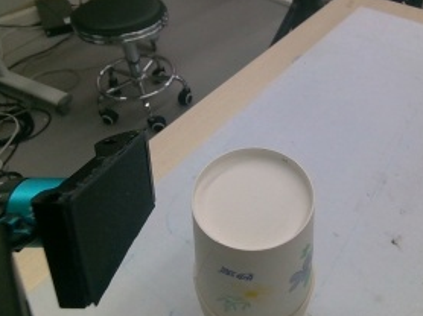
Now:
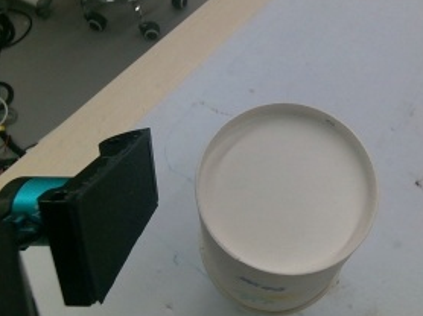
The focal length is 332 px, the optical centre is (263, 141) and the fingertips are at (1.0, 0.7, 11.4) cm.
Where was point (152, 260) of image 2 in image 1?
out of view
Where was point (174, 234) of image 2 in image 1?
[171, 292]
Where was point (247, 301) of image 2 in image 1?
[229, 313]
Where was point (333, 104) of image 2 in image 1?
[315, 175]
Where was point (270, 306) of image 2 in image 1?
[248, 314]
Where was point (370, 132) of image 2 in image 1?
[349, 199]
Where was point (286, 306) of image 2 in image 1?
out of view
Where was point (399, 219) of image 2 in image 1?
[378, 275]
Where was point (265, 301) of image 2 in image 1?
[243, 304]
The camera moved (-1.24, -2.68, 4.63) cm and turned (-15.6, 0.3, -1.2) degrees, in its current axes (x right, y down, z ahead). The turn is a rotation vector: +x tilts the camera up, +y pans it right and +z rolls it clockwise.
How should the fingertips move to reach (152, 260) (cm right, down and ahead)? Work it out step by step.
Match in image 1: out of view, so can't triangulate
Depth by eye ≈ 25.6 cm
Right of the camera = (x − centre x) × depth ÷ focal length = (152 − 263) × 25.6 ÷ 332 = -8.6 cm
Down from the camera = (y − centre y) × depth ÷ focal length = (260 − 141) × 25.6 ÷ 332 = 9.2 cm
Offset = (right, down, depth) − fingertips = (-8.6, 9.2, 25.6) − (1.0, 0.7, 11.4) = (-9.6, 8.5, 14.2) cm
Is that point where the fingertips would close? no
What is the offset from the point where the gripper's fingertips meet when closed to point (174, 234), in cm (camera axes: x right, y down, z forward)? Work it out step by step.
Match in image 1: (171, 292)
Lens distortion: small
With the camera's turn undone = (171, 292) rotated by (15.6, -0.3, 1.2) degrees = (174, 191)
Disparity in y = 191 − 234 = -43 px
Pixels from centre = 191 − 141 = 50 px
Depth = (focal length × move down − pixels from centre × move ahead) ÷ disparity = (332 × (-2.68) − 50 × 4.63) ÷ (-43) = (-889.76 − 231.5) ÷ (-43) = -1121.26 ÷ (-43) = 26.1 cm
Right of the camera = (x − centre x) × depth ÷ focal length = (174 − 263) × 26.1 ÷ 332 = -7.0 cm
Down from the camera = (y − centre y) × depth ÷ focal length = (234 − 141) × 26.1 ÷ 332 = 7.3 cm
Offset = (right, down, depth) − fingertips = (-7.0, 7.3, 26.1) − (1.0, 0.7, 11.4) = (-8.0, 6.6, 14.7) cm
Is that point where the fingertips would close? no
